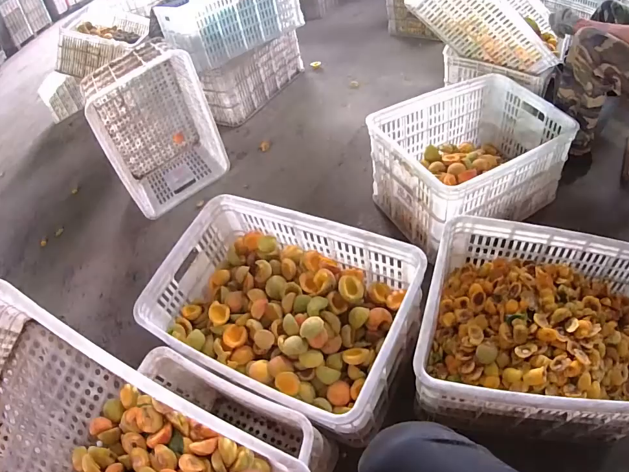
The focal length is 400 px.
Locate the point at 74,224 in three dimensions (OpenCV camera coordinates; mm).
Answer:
(-1022, -68, 1465)

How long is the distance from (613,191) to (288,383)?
1.256 metres

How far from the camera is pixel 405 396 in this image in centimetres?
78.4

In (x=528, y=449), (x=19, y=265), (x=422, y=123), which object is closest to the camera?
(x=528, y=449)

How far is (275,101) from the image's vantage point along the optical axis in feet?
5.507

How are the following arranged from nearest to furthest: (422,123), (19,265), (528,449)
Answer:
(528,449) → (422,123) → (19,265)

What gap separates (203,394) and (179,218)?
68.8cm

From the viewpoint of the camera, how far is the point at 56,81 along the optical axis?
2.084 meters

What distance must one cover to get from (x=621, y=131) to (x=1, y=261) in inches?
107.62

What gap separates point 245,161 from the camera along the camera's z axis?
4.740 feet

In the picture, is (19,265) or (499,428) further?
(19,265)

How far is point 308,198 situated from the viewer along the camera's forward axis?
4.206 feet

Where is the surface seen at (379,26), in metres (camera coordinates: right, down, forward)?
(0.344, -1.232, 2.076)

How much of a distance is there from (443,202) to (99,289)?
3.536 ft

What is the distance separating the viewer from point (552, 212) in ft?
3.704

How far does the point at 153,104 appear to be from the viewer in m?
1.363

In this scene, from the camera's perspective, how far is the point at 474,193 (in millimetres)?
839

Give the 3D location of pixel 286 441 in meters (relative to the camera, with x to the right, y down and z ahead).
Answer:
(-0.072, 0.449, 0.794)

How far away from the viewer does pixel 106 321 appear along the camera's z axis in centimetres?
110.9

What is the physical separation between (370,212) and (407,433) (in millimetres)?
814

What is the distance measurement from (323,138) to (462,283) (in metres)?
0.832

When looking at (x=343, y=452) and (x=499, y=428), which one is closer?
(x=499, y=428)
